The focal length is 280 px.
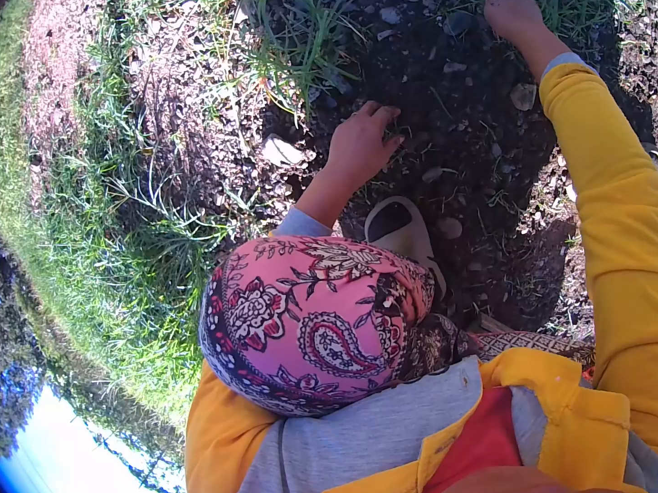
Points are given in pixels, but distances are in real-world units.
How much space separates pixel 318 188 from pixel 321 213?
3.1 cm

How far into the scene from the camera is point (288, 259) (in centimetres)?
17.7

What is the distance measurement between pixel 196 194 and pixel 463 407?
25.88 inches

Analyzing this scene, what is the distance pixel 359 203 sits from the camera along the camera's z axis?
1.610ft

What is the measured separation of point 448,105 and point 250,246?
35.3 cm

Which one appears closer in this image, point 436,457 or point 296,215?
point 436,457

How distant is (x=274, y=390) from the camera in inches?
5.88

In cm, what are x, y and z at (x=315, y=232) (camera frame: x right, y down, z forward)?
(-1.6, -1.6, 33.0)

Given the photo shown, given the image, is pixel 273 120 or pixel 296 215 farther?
pixel 273 120

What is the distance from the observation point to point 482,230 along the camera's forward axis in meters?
0.465

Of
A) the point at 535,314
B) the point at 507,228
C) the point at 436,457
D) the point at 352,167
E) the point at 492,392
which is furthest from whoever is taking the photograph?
the point at 535,314

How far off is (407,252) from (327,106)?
285 mm

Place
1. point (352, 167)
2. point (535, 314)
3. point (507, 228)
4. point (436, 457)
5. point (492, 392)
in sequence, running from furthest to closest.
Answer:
point (535, 314) > point (507, 228) > point (352, 167) > point (492, 392) > point (436, 457)

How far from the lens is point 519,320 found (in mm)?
553

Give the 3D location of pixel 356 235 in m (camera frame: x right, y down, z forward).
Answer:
(0.052, -0.021, 0.534)

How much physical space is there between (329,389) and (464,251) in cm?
43.3

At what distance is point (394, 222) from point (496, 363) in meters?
0.317

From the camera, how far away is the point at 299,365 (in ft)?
0.489

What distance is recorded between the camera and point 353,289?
0.174m

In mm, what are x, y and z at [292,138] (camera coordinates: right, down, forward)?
(-70, -193, 472)

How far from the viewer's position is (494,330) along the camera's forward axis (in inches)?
20.38

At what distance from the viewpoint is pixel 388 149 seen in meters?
0.355

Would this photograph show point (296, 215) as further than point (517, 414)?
Yes
